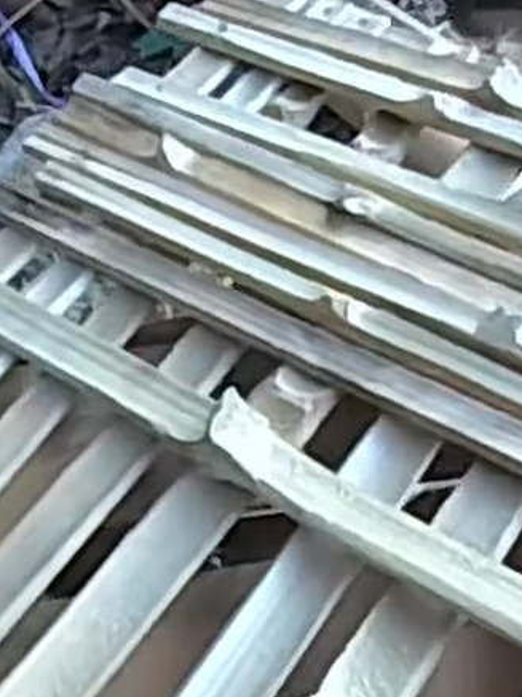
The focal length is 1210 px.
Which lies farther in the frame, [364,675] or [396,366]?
[396,366]

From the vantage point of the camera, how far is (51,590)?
495 mm

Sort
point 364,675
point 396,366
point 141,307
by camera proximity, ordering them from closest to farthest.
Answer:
point 364,675 < point 396,366 < point 141,307

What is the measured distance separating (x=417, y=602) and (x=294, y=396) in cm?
10.4

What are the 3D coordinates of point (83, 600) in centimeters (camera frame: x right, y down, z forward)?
(-7.0, 9.9, 49.0)

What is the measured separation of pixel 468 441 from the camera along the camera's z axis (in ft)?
1.62

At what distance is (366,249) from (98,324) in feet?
0.43

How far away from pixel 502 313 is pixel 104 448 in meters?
0.18

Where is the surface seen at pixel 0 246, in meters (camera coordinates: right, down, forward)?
(-0.132, -0.052, 0.614)

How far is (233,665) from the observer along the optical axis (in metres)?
0.46

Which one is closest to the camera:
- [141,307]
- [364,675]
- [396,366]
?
[364,675]

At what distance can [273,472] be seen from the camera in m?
0.49

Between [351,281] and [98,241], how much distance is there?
13.8 cm

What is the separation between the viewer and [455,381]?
503mm

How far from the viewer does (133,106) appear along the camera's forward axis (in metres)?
0.65

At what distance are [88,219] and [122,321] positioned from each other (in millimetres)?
70

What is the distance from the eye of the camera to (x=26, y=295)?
591mm

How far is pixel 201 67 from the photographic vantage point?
0.68m

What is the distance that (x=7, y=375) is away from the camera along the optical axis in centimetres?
56.8

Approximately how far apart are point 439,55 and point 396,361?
0.21 meters

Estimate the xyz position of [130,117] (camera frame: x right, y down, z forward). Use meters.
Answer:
(-0.070, -0.124, 0.643)

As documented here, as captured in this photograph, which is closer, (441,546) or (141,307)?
(441,546)
